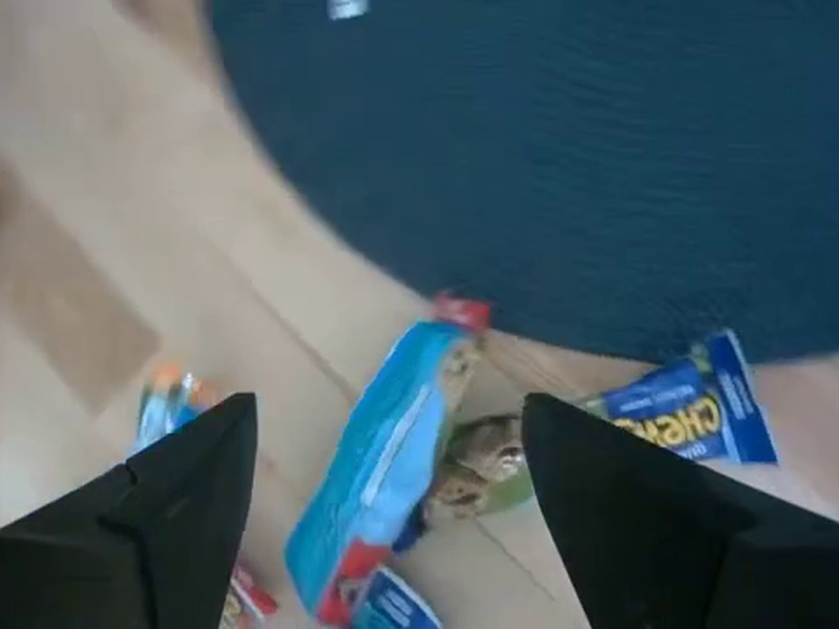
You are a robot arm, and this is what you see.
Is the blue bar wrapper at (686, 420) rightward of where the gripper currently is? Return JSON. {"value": true}
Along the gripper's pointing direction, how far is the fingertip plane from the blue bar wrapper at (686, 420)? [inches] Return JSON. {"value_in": 2.4}
